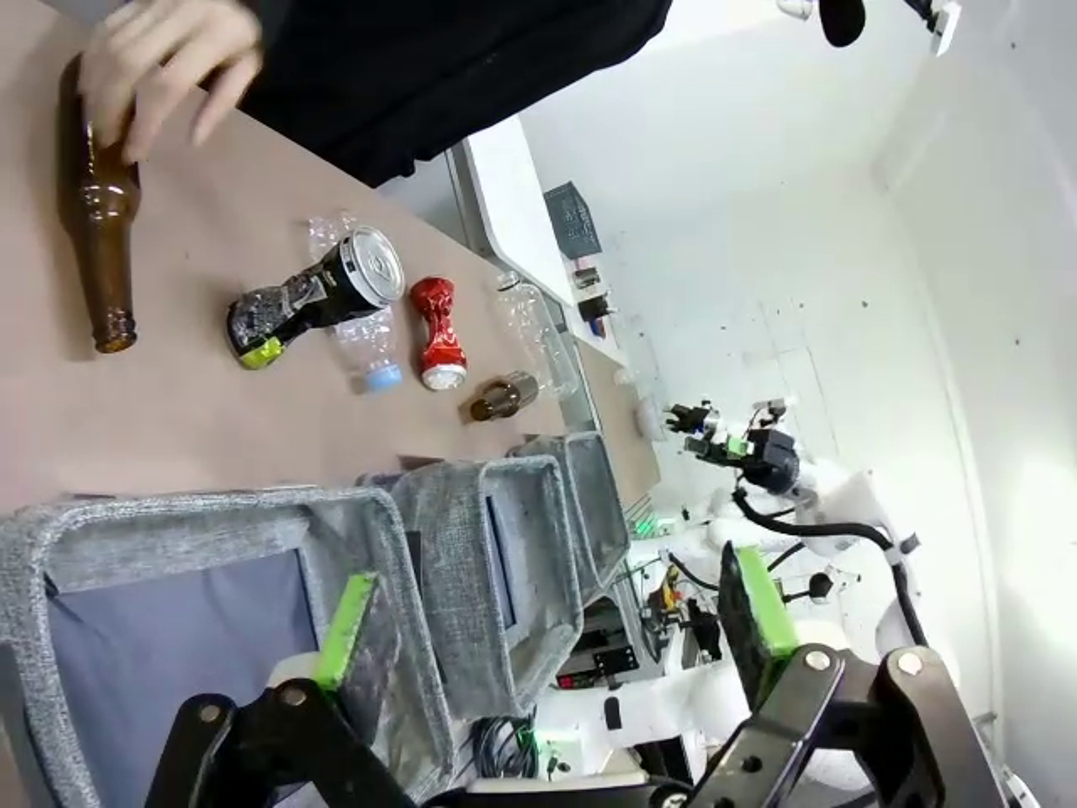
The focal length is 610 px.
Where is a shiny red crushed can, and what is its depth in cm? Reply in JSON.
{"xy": [441, 330], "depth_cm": 68.2}
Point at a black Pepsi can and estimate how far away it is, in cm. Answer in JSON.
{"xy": [322, 295], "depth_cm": 37.1}
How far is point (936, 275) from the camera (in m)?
2.741
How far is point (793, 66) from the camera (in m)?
2.035
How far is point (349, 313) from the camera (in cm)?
37.8
